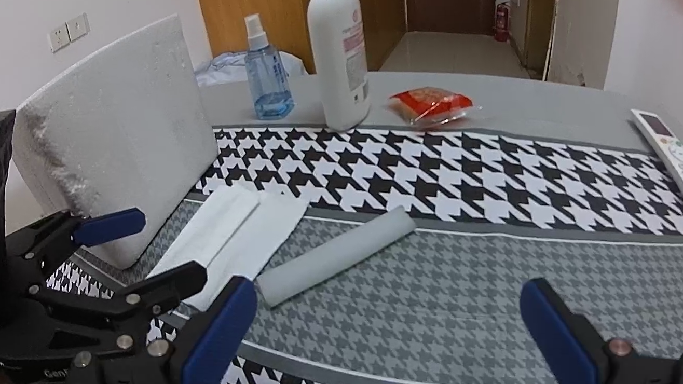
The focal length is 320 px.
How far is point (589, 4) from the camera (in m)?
1.031
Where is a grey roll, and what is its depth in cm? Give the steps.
Pixel: (336, 258)
Opposite edges: (328, 240), (344, 271)
Size in pixels = sqrt((344 - 328)^2 + (271 - 240)^2) = 35 px
True size: about 2.2 cm
Distance from the camera = focal length * true size / size in pixels = 320 * 2.2 / 35 = 20.1 cm
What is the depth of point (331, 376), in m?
0.141
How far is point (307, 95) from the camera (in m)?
0.401
